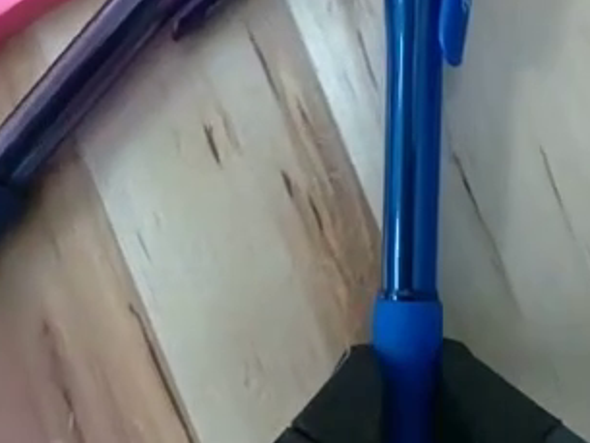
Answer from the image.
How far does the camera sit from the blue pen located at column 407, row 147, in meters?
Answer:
Maybe 0.089 meters.
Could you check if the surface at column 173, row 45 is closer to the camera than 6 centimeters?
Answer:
no
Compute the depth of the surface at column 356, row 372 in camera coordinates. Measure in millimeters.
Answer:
That's 90 millimeters.
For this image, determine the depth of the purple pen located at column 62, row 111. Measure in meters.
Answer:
About 0.101 meters.
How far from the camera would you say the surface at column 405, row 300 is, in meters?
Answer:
About 0.089 meters from the camera.
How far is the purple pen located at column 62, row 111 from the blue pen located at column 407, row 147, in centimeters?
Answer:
Straight line: 5.3 centimeters.
